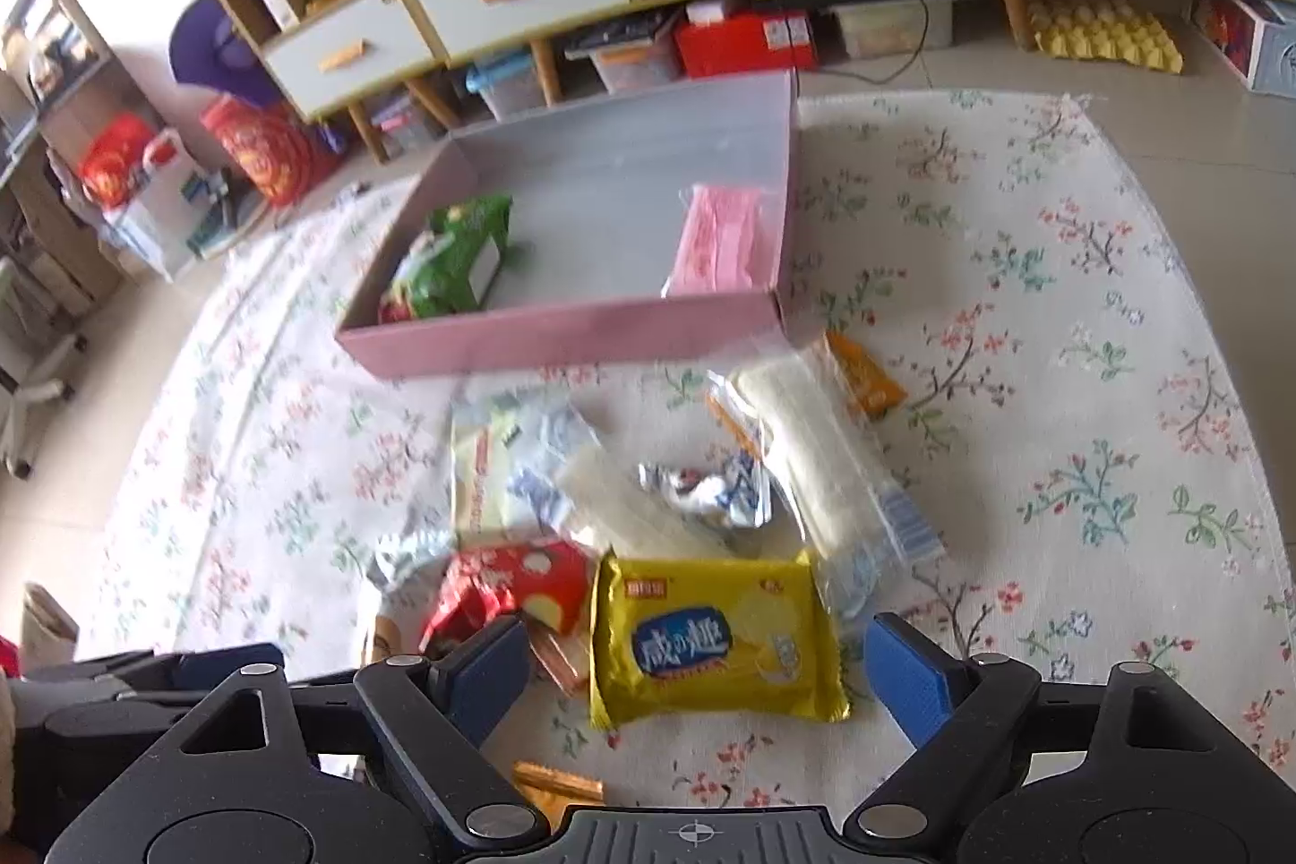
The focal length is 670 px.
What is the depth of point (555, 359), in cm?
32.7
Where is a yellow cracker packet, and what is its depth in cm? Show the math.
Position in the image: (729, 632)
Edge pixels: (592, 641), (835, 633)
Apparent size = sqrt((835 - 592)^2 + (641 - 633)^2) = 243 px
Actual size: about 8.3 cm
Depth = focal length * actual size / apparent size = 670 * 8.3 / 243 = 22.9 cm
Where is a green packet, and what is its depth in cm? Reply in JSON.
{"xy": [450, 265], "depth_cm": 33.7}
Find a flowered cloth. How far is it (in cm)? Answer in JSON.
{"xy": [1072, 439], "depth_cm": 24.2}
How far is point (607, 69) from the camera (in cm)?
103.8
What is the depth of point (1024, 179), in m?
0.320
